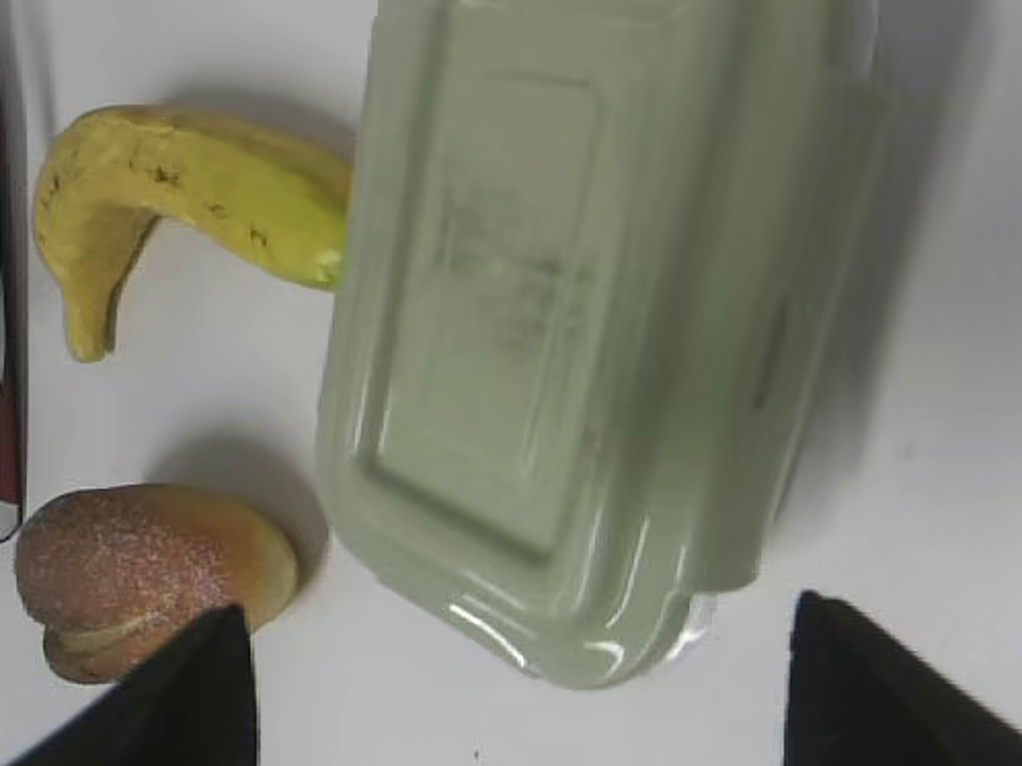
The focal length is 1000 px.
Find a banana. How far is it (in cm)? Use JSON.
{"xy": [124, 169], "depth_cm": 31.2}
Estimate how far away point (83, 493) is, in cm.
32.1
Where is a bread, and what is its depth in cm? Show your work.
Location: (120, 565)
Endpoints: (28, 610), (269, 523)
Size in the image = sqrt((269 - 28)**2 + (610 - 523)**2) = 256 px
True size ~ 8.2 cm
Distance from the camera = focal length * true size / size in the image = 1000 * 8.2 / 256 = 32.0 cm
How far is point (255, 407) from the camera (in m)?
0.340
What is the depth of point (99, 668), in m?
0.314
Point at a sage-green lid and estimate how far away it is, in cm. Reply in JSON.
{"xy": [612, 196], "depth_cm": 16.8}
